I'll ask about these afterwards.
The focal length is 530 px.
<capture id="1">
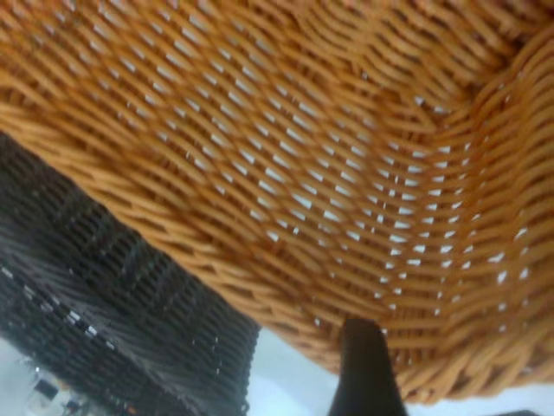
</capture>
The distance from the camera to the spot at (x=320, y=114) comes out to 7.9 inches.
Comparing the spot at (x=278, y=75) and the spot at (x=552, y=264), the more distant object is the spot at (x=278, y=75).
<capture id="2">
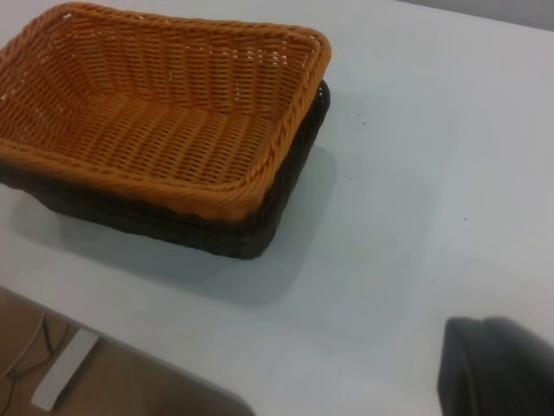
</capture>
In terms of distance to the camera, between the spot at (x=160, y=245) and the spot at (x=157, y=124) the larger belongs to the spot at (x=157, y=124).
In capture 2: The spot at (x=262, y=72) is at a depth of 17.2 inches.
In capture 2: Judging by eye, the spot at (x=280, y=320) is 14.9 inches from the camera.
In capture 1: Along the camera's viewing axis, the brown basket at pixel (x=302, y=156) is 7.7 inches out.
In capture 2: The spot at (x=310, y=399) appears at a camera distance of 13.7 inches.
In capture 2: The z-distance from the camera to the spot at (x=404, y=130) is 18.5 inches.
